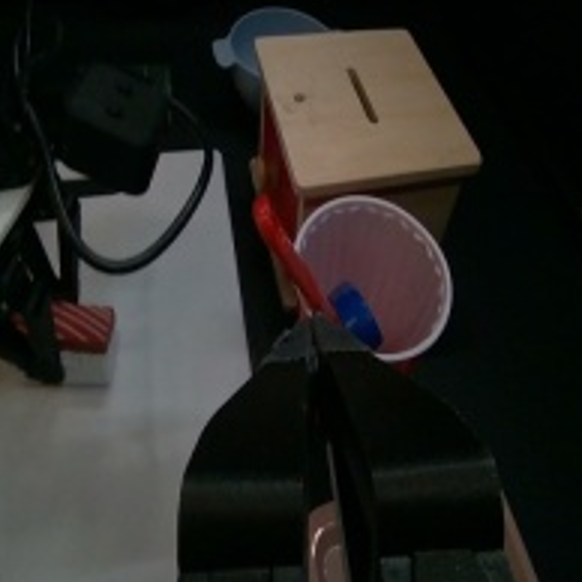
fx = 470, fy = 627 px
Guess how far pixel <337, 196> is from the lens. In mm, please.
About 340 mm.
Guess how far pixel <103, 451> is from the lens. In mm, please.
About 333 mm.
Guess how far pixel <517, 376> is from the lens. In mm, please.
About 408 mm.
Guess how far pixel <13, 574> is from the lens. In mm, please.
About 288 mm.
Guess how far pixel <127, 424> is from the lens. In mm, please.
About 346 mm.
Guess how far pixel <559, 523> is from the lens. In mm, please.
About 344 mm.
